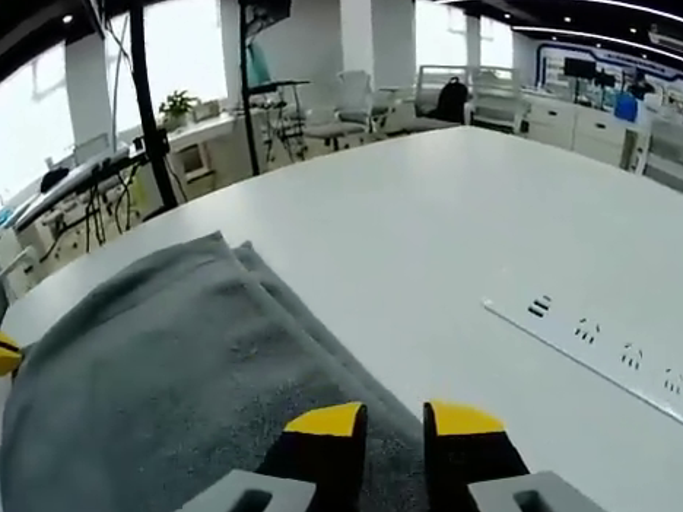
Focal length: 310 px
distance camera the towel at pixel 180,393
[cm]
Roughly 17.0 cm
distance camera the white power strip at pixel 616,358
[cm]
Roughly 13.7 cm
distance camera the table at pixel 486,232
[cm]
Roughly 28.8 cm
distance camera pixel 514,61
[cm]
Roughly 493.9 cm
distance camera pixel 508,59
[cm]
Roughly 499.0 cm
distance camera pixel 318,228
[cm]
Roughly 33.4 cm
